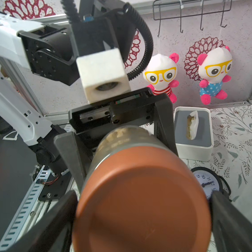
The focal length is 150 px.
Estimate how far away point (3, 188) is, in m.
0.475
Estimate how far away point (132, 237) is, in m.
0.081
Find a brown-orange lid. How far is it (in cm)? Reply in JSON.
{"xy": [140, 199], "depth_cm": 7.9}
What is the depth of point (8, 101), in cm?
33.0
